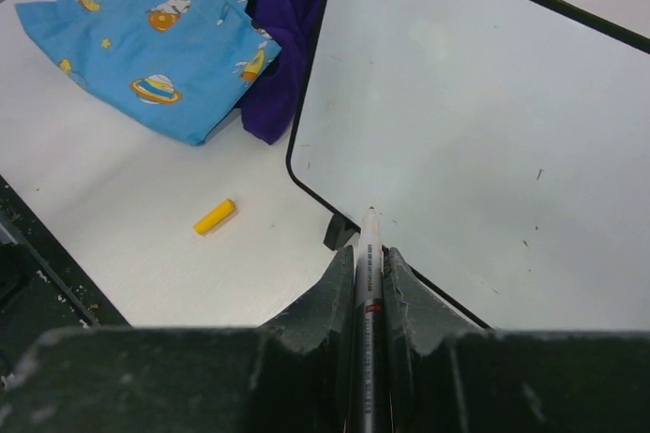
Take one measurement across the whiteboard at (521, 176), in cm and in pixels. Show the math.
Physical span ≈ 19.9 cm
Edge pixels: (463, 306), (588, 28)
Span in the image = sqrt((588 - 463)^2 + (306 - 28)^2) = 305 px
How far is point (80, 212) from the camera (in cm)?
38.9
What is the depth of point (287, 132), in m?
0.415
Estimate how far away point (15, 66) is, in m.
0.470
